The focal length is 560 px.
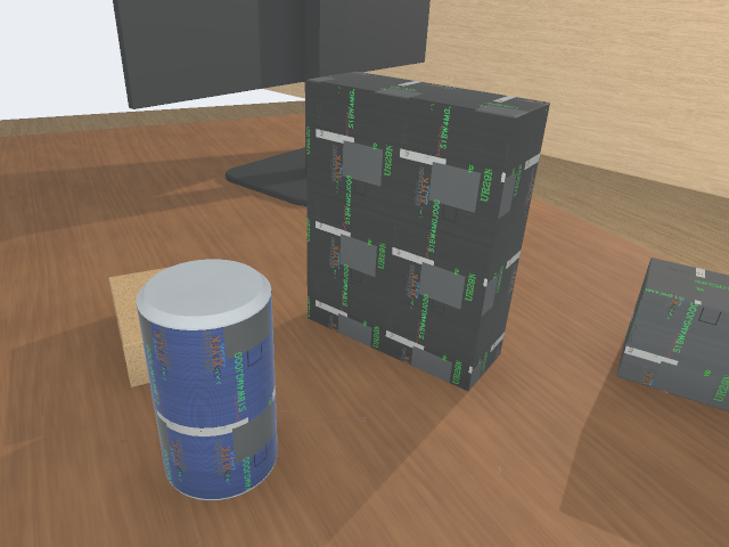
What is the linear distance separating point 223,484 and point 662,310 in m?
0.312

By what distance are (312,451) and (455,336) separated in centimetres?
12.5

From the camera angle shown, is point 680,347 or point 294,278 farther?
point 294,278

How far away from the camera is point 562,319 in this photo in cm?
49.9

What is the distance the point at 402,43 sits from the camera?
0.888 metres

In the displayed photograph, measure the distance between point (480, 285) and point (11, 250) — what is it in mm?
480

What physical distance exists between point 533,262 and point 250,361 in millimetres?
402

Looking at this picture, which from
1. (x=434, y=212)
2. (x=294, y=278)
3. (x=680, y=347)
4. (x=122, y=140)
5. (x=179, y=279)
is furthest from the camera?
(x=122, y=140)

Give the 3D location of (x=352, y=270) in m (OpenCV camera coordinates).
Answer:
(-0.009, -0.002, 0.429)

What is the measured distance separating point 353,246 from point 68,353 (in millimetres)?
231

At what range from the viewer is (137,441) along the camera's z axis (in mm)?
350

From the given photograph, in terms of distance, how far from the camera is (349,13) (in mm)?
765

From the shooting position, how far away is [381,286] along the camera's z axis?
0.417m

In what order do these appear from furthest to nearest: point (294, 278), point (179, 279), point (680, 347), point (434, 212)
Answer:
point (294, 278)
point (680, 347)
point (434, 212)
point (179, 279)

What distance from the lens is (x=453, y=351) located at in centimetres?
39.9

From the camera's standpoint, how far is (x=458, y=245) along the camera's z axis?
1.196ft

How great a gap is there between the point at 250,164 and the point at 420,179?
50.7cm

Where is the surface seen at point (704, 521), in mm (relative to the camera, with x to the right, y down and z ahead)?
(193, 140, 316)

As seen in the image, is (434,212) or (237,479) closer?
(237,479)

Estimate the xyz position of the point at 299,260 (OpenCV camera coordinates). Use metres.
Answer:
(-0.068, -0.014, 0.577)

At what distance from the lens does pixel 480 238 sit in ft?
1.160

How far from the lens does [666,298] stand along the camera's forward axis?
388 millimetres

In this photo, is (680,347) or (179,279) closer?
(179,279)
